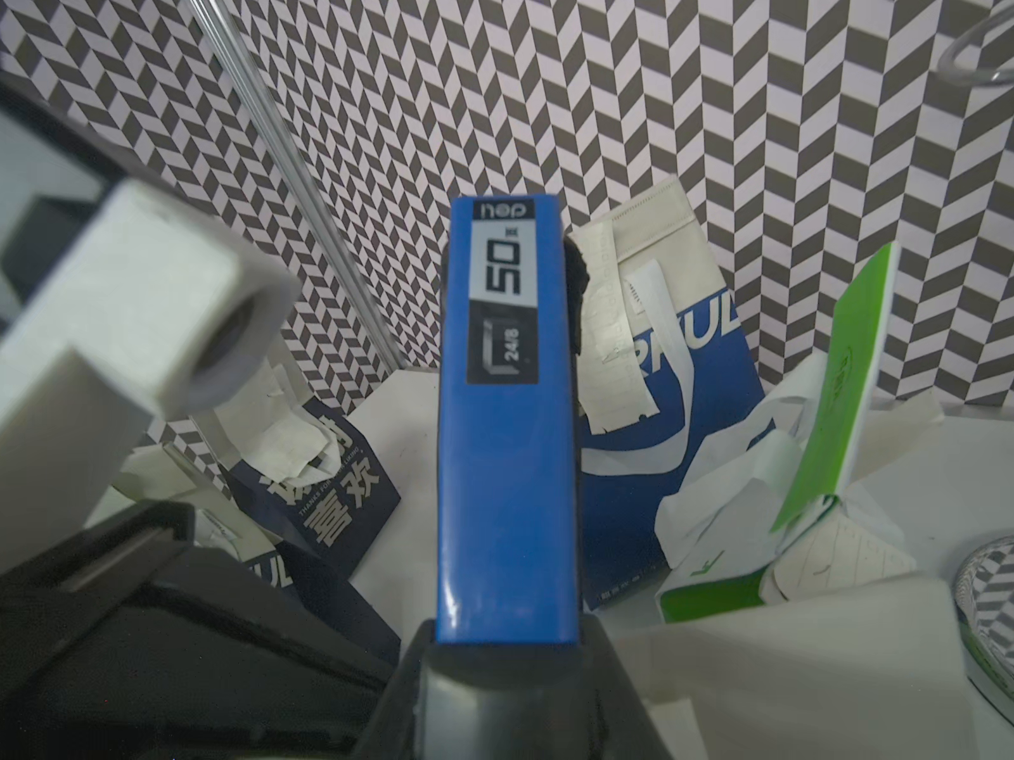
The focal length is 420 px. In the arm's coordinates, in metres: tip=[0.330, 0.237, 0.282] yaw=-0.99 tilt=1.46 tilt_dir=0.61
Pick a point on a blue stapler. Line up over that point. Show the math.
Blue stapler: pixel (506, 427)
Going straight down, the gripper lands at: (499, 639)
Error right in the image ≈ 0.014 m
Error up in the image ≈ 0.009 m
Image right, in the arm's axes = (cos(yaw), sin(yaw)) = (cos(-0.99), sin(-0.99)) = (0.549, -0.836)
Image up, in the arm's axes = (-sin(yaw), cos(yaw)) = (0.836, 0.549)
Move = error right * image right + error up * image up = 0.014 * (0.549, -0.836) + 0.009 * (0.836, 0.549) = (0.015, -0.007) m
Target = tip + move = (0.330, 0.237) + (0.015, -0.007) = (0.345, 0.230) m
Distance to move = sqrt(0.015^2 + (-0.007)^2) = 0.017 m
Lined up already (within 0.02 m)? 0.017 < 0.02, so yes
